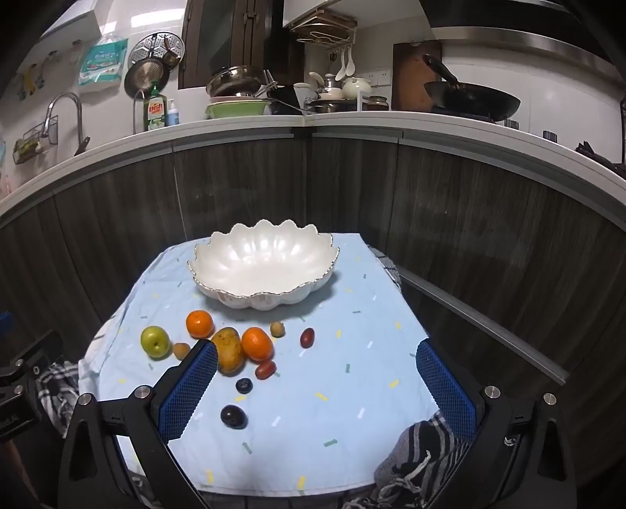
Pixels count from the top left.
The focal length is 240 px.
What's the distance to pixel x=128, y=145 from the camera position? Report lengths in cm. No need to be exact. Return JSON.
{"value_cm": 42}
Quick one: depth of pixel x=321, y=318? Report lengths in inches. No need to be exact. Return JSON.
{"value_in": 15}
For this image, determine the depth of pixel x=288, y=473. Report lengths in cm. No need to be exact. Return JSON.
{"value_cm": 18}
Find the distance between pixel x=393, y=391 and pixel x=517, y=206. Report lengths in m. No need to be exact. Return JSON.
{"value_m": 0.38}
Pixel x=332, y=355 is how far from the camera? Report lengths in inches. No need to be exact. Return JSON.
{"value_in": 12}
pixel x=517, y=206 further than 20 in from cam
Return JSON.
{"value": false}
